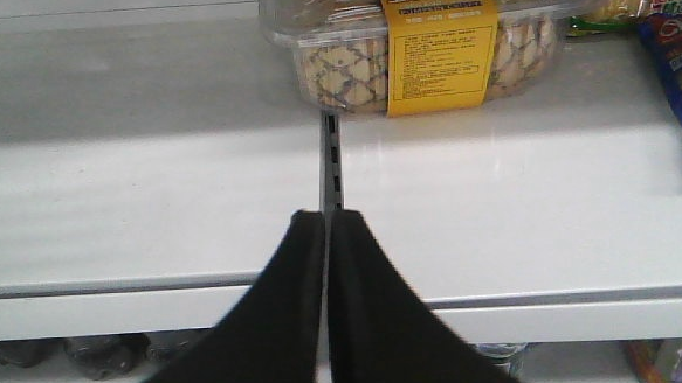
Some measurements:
- Is the gap between the fingertips and the yellow label smaller than 13 cm?
- No
